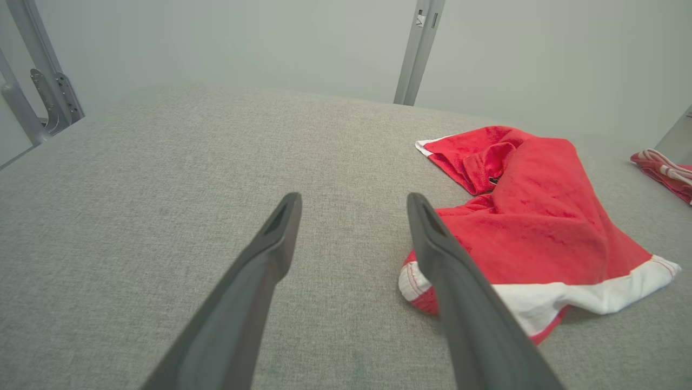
Looking at this photo, what's the depth of the spot at pixel column 224, row 220? Answer in mm. 214 millimetres
Looking at this photo, what's the depth of the spot at pixel column 225, row 16? Answer in mm. 649 millimetres
Looking at this photo, what's the depth of the spot at pixel column 326, row 257? Answer in mm. 201 millimetres
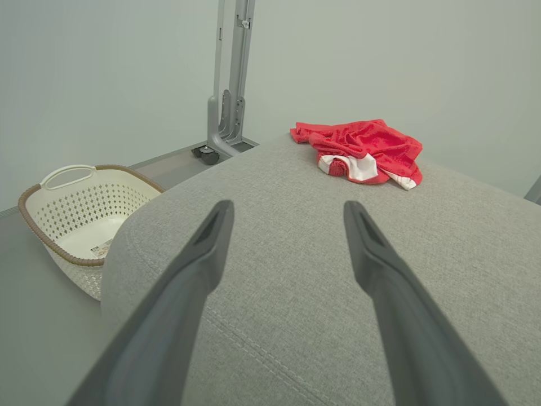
Looking at this photo, what's the depth of the spot at pixel column 448, row 132? Answer in mm. 725 millimetres
Looking at this photo, what's the depth of the spot at pixel column 281, row 304? Answer in mm. 234 millimetres
Looking at this photo, what's the depth of the spot at pixel column 489, row 221? Answer in mm. 346 millimetres
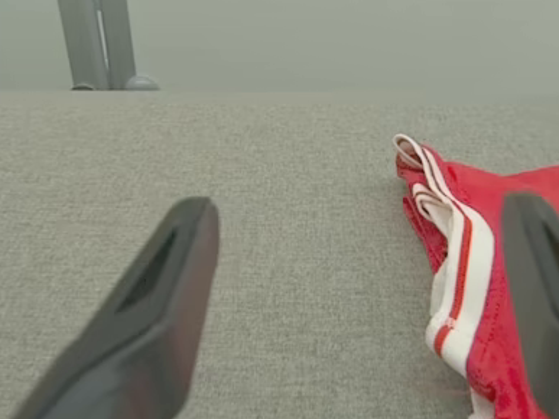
Looking at this photo, what's the depth of the spot at pixel column 139, row 100? Answer in mm. 476 millimetres
Looking at this photo, what's the depth of the spot at pixel column 322, row 376? Answer in mm. 269 millimetres
Looking at this photo, what's the depth of the spot at pixel column 305, row 288? Answer in mm. 308 millimetres
